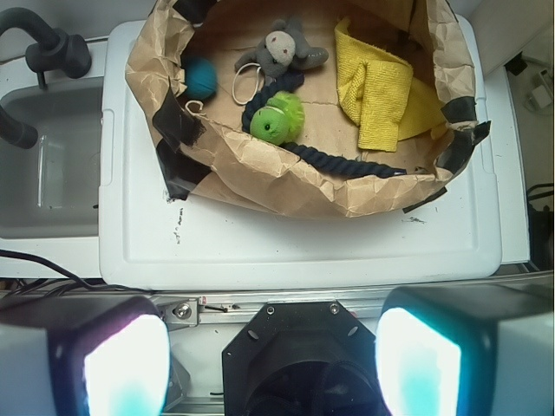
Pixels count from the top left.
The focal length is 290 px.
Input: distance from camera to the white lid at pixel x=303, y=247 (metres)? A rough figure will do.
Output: About 0.28m.
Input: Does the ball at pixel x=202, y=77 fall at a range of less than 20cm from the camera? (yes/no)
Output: No.
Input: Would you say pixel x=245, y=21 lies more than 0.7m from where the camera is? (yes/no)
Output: No.
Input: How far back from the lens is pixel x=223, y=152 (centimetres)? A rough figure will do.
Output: That's 19cm.
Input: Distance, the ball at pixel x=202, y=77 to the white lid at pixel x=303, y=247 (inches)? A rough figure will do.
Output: They're about 8in apart.
